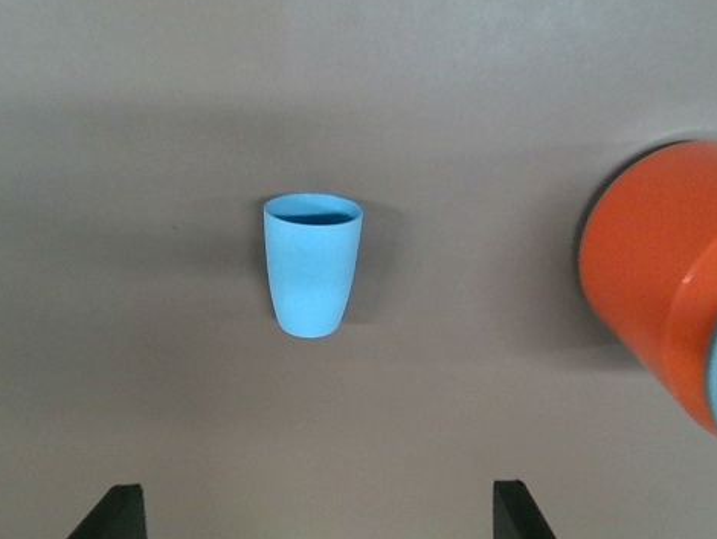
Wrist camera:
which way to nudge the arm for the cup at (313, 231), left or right I'd say left.
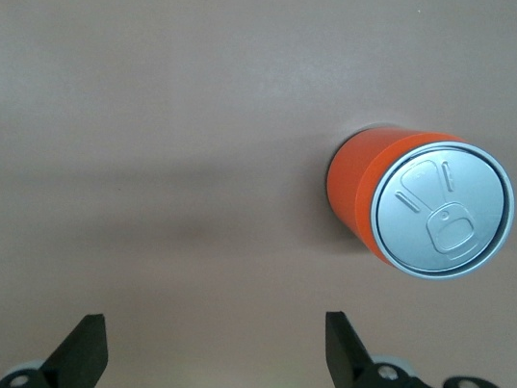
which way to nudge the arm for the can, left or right I'd say right.
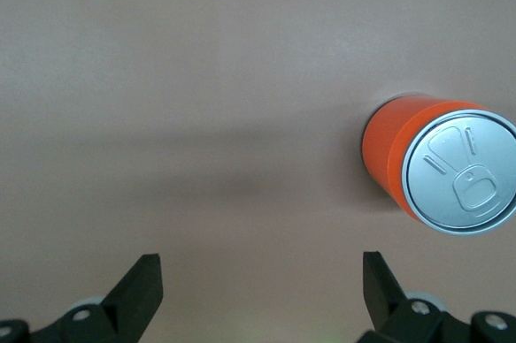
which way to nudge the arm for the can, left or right I'd say right.
